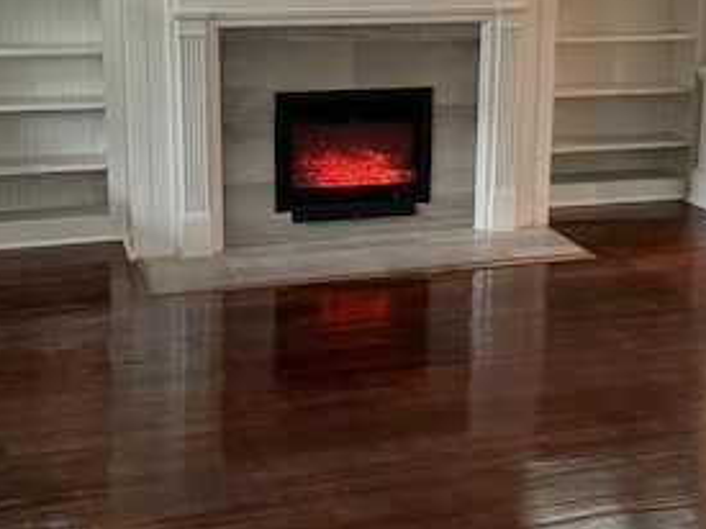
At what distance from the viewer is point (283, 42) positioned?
5.48m

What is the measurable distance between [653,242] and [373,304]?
5.67 ft

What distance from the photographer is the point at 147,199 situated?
549 cm

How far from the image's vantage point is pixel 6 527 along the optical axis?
3.21 meters

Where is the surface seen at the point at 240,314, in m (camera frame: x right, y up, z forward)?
(-0.46, -0.20, 4.83)

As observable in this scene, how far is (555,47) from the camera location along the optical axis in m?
6.23

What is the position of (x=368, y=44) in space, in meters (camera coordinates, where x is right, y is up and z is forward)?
(0.08, 1.08, 5.59)

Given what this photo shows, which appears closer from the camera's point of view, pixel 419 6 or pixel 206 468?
pixel 206 468

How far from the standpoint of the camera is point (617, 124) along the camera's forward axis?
669 cm

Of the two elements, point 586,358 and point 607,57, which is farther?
point 607,57

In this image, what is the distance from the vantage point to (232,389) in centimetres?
409

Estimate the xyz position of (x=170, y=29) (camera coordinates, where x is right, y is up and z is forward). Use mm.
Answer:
(-827, 1067, 5200)

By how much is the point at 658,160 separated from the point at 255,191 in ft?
8.42

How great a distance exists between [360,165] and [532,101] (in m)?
0.94

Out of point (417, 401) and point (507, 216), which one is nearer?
point (417, 401)

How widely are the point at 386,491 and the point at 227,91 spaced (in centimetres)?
263

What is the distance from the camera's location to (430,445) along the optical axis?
368 cm

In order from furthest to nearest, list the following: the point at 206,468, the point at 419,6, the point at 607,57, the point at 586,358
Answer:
the point at 607,57 → the point at 419,6 → the point at 586,358 → the point at 206,468

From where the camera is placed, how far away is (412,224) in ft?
19.4

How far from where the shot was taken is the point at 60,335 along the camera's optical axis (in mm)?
4584

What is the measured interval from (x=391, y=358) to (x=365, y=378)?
22 centimetres

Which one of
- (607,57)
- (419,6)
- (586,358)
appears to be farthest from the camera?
(607,57)

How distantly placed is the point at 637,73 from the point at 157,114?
9.45 feet
